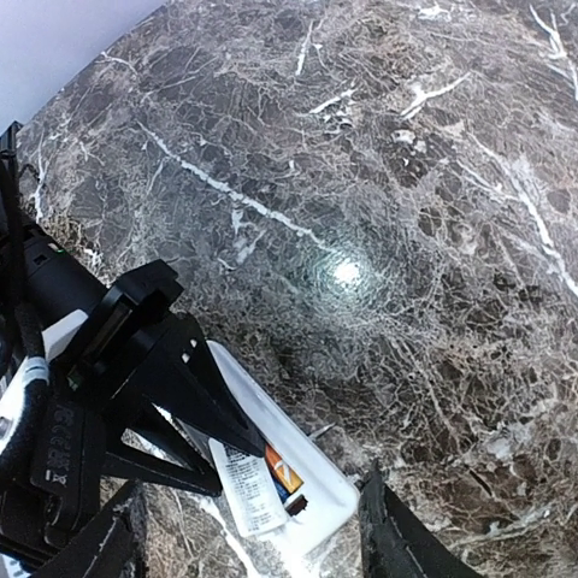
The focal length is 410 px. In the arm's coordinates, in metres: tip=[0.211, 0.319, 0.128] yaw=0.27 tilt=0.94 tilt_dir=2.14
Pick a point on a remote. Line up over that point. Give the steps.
Remote: at (319, 489)
Where the gripper would land: (336, 482)
Offset right in the picture: about -0.008 m
Offset up in the picture: about -0.003 m
Picture right, in the arm's axes = (cos(yaw), sin(yaw)) = (cos(0.27), sin(0.27)) = (0.964, 0.267)
Picture up, in the arm's axes = (-sin(yaw), cos(yaw)) = (-0.267, 0.964)
Move = offset right * picture right + offset up * picture up = -0.008 * (0.964, 0.267) + (-0.003) * (-0.267, 0.964) = (-0.007, -0.005) m
New position = tip + move = (0.211, 0.319) + (-0.007, -0.005) = (0.204, 0.314) m
Distance to move = sqrt((-0.007)^2 + (-0.005)^2) = 0.009 m
Already lined up (within 0.02 m)? 0.009 < 0.02, so yes
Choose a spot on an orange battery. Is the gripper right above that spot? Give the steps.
Orange battery: at (285, 473)
Where the gripper would land: (336, 482)
Offset right in the picture: about -0.024 m
Offset up in the picture: about 0.006 m
Picture right, in the arm's axes = (cos(yaw), sin(yaw)) = (cos(0.27), sin(0.27)) = (0.964, 0.267)
Picture up, in the arm's axes = (-sin(yaw), cos(yaw)) = (-0.267, 0.964)
Move = offset right * picture right + offset up * picture up = -0.024 * (0.964, 0.267) + 0.006 * (-0.267, 0.964) = (-0.025, -0.001) m
New position = tip + move = (0.211, 0.319) + (-0.025, -0.001) = (0.186, 0.318) m
Distance to move = sqrt((-0.025)^2 + (-0.001)^2) = 0.025 m
Lined up (within 0.02 m)? 0.025 >= 0.02, so no
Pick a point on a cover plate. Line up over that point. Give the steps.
Cover plate: at (248, 489)
Where the gripper would land: (336, 482)
Offset right in the picture: about -0.041 m
Offset up in the picture: about -0.002 m
Picture right, in the arm's axes = (cos(yaw), sin(yaw)) = (cos(0.27), sin(0.27)) = (0.964, 0.267)
Picture up, in the arm's axes = (-sin(yaw), cos(yaw)) = (-0.267, 0.964)
Move = offset right * picture right + offset up * picture up = -0.041 * (0.964, 0.267) + (-0.002) * (-0.267, 0.964) = (-0.039, -0.013) m
New position = tip + move = (0.211, 0.319) + (-0.039, -0.013) = (0.172, 0.306) m
Distance to move = sqrt((-0.039)^2 + (-0.013)^2) = 0.041 m
Already lined up (within 0.02 m)? 0.041 >= 0.02, so no
